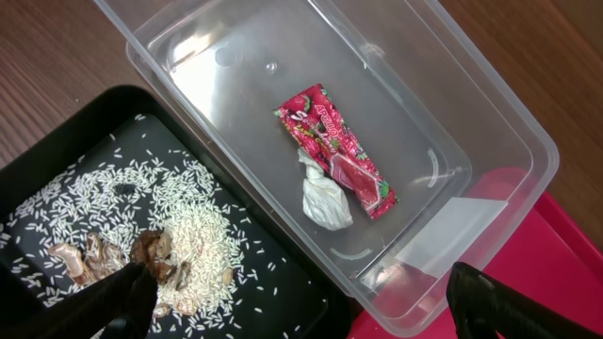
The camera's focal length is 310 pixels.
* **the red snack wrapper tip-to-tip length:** 13.4 cm
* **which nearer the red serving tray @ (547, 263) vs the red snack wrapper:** the red snack wrapper
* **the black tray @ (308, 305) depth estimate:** 27.7 cm
